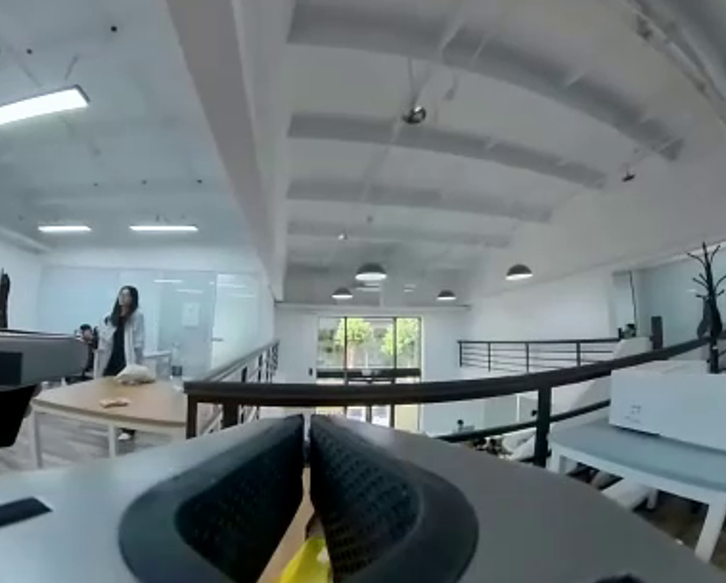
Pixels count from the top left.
Of the surface at 334,171 and the surface at 366,119, the camera is closer to the surface at 366,119.
From the surface at 202,315 to the surface at 146,430 it is 4.36 m.
The camera sees the surface at 433,202 at a depth of 4.86 m.
By my estimate, the surface at 146,430 is 1.01 m from the camera.
Given the surface at 188,388 and the surface at 171,242, the farther one from the lens is the surface at 171,242.
The camera sees the surface at 202,315 at a depth of 4.87 m.
